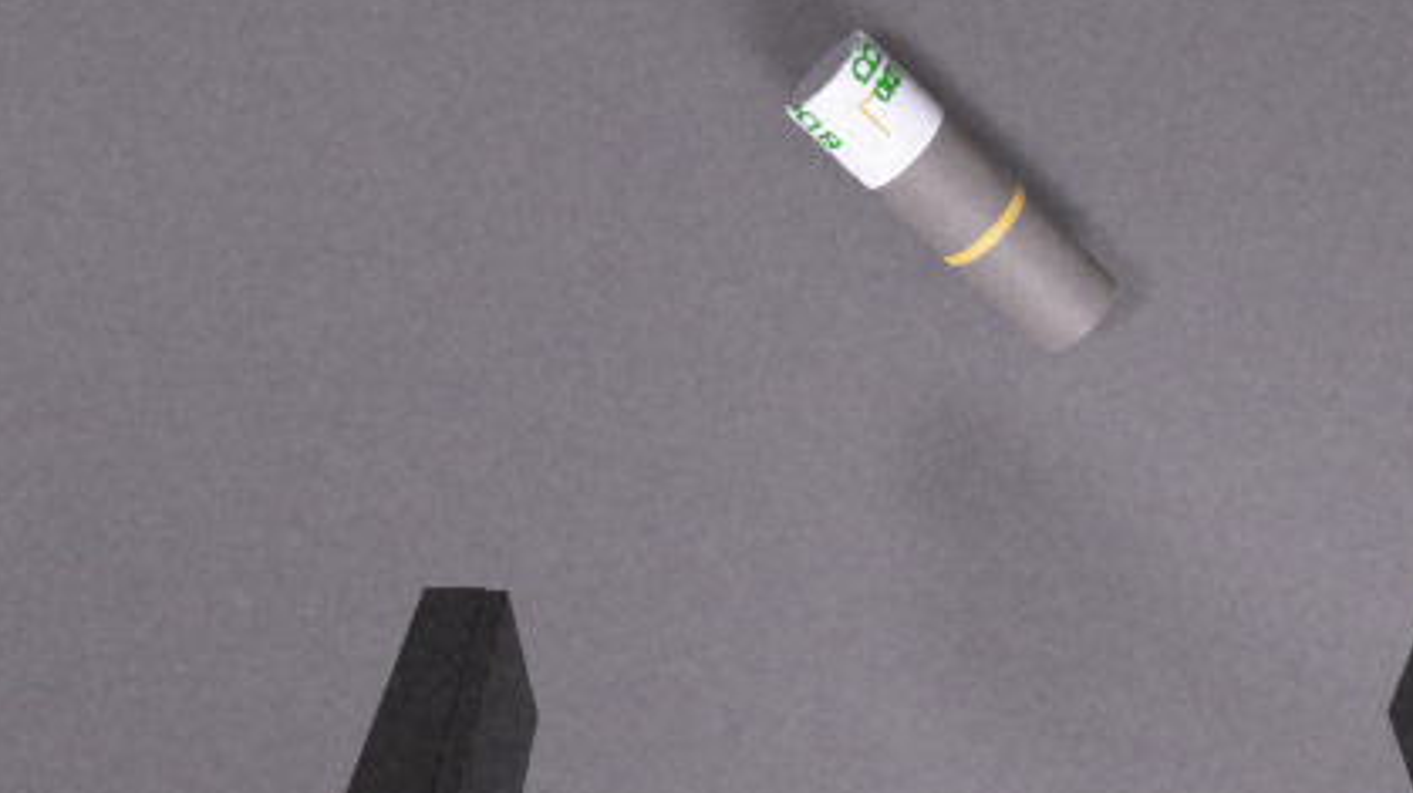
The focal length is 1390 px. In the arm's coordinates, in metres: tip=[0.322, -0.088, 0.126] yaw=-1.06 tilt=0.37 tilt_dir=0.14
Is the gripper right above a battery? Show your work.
Battery: at (952, 194)
Spot straight below the gripper: (852, 342)
Error right in the image ≈ 0.011 m
Error up in the image ≈ 0.025 m
Image right, in the arm's axes = (cos(yaw), sin(yaw)) = (cos(-1.06), sin(-1.06)) = (0.489, -0.872)
Image up, in the arm's axes = (-sin(yaw), cos(yaw)) = (0.872, 0.489)
Move = error right * image right + error up * image up = 0.011 * (0.489, -0.872) + 0.025 * (0.872, 0.489) = (0.027, 0.003) m
Goal = tip + move = (0.322, -0.088) + (0.027, 0.003) = (0.349, -0.085) m
Distance to move = sqrt(0.027^2 + 0.003^2) = 0.027 m
Lined up (within 0.02 m)? 0.027 >= 0.02, so no
